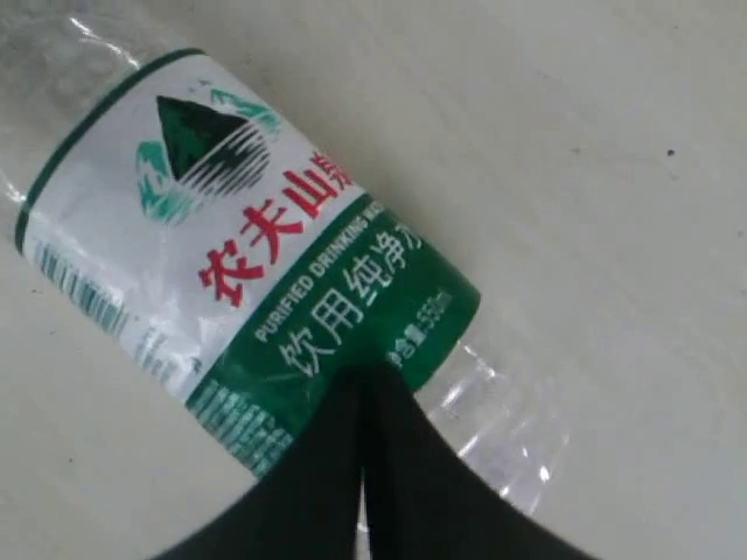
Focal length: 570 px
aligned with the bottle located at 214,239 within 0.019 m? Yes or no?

no

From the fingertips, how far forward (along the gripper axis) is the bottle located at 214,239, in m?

about 0.014 m

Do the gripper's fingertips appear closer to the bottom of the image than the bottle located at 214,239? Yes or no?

yes

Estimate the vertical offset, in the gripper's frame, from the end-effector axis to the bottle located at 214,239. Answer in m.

0.033 m up

